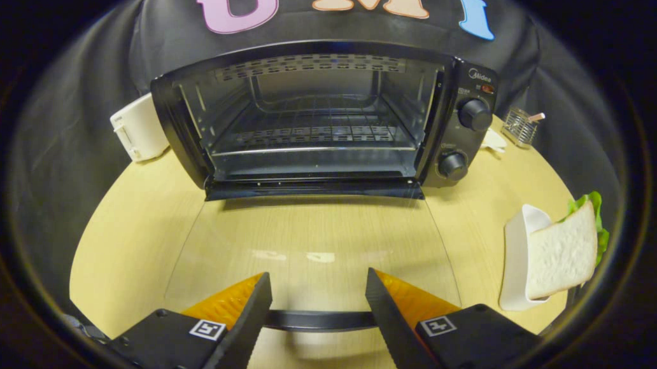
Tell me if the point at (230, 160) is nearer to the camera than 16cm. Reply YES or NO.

NO

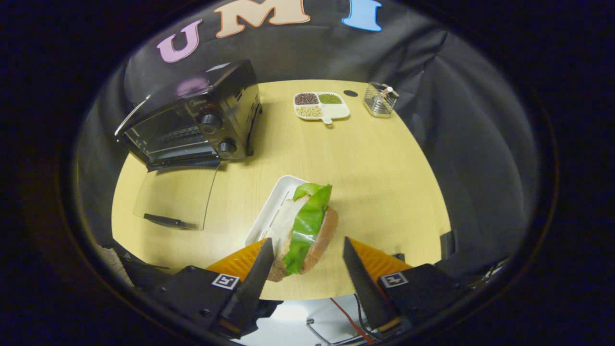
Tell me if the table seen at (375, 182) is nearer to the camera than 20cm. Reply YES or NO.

NO

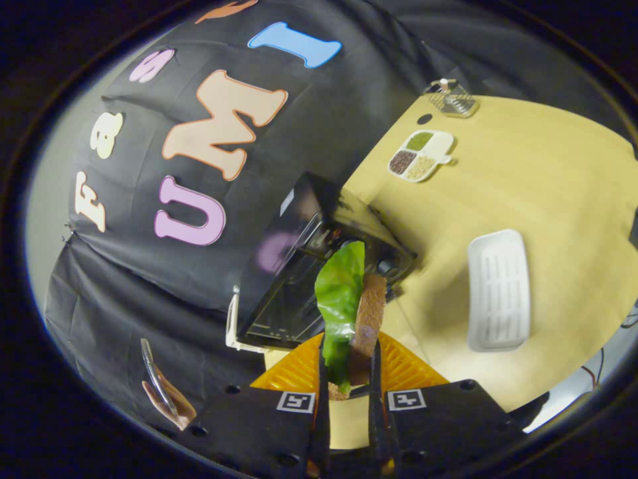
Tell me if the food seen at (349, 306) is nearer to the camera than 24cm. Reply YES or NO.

YES

